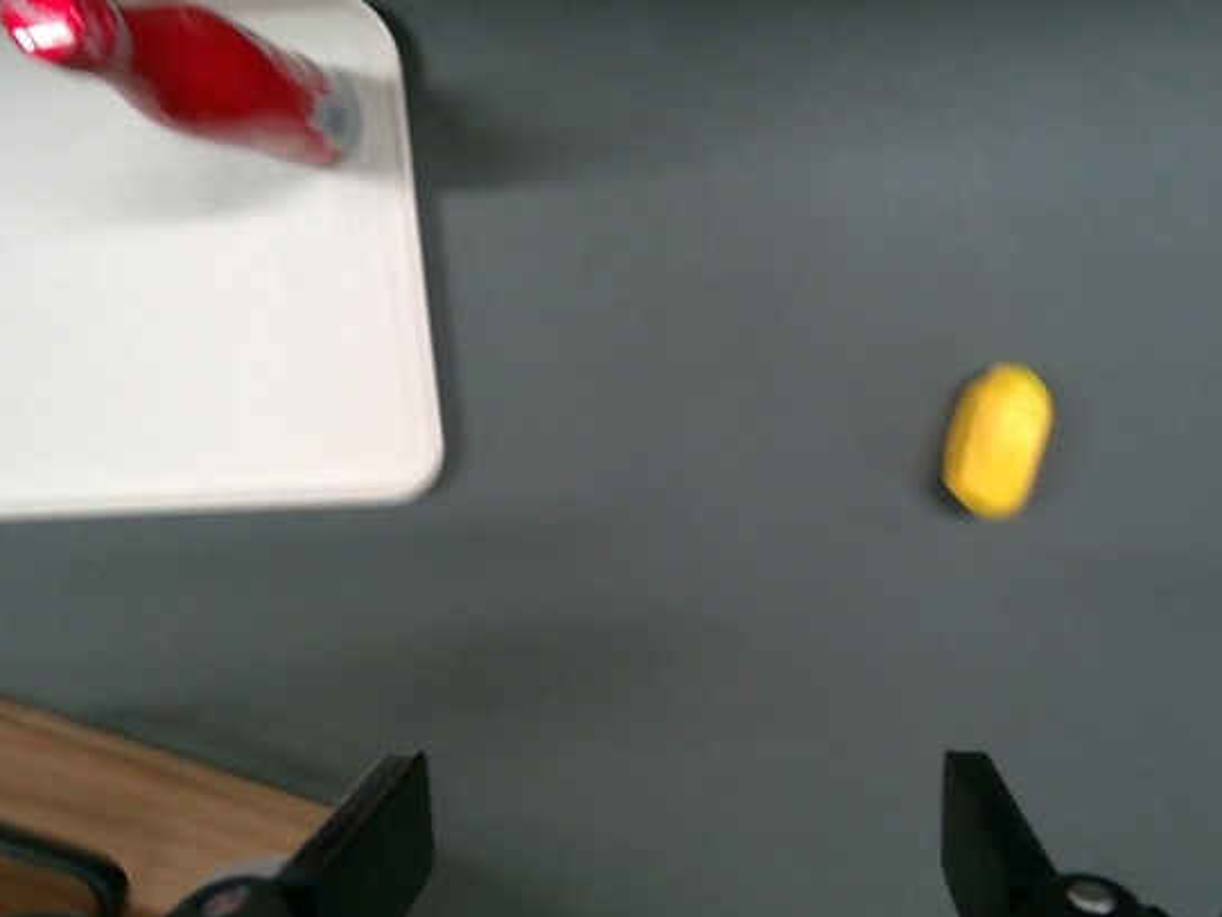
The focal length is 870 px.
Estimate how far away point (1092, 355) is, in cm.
48.8
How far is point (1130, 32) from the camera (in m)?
0.450
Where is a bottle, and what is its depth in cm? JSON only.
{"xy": [186, 64], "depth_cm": 31.5}
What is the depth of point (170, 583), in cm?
49.9
